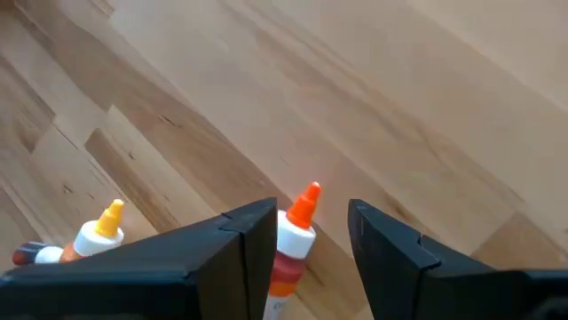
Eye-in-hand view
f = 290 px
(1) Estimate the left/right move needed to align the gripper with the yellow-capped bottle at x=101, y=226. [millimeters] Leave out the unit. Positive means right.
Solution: -143
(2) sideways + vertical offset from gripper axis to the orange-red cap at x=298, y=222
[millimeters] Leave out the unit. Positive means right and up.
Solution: (-6, -35)
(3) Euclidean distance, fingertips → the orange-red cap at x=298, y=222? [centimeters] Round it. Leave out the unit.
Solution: 6
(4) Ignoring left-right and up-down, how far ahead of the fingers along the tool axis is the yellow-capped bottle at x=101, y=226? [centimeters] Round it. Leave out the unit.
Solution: 8
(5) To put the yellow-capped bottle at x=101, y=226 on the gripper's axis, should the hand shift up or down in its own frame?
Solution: down
